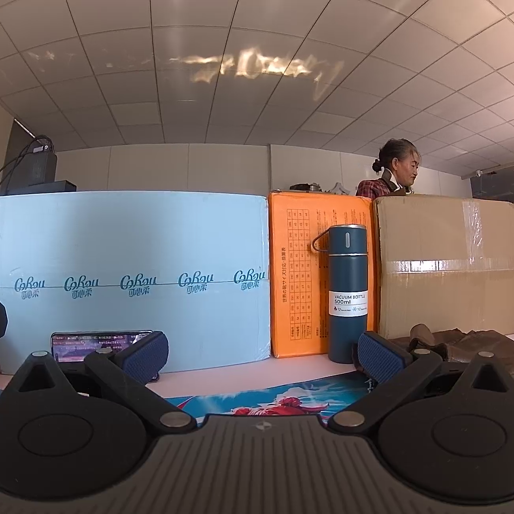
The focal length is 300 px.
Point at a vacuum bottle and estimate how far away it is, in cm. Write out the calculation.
Location: (347, 250)
Opposite edges: (339, 225), (345, 363)
Size in the image = √((345 - 339)² + (363 - 225)²) = 138 px
True size ≈ 22.2 cm
Depth = focal length × true size / size in the image = 300 × 22.2 / 138 = 48.3 cm
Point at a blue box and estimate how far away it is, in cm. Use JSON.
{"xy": [180, 265], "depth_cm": 42.7}
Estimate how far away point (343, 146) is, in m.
4.416
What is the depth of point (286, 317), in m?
0.497
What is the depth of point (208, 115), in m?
3.405
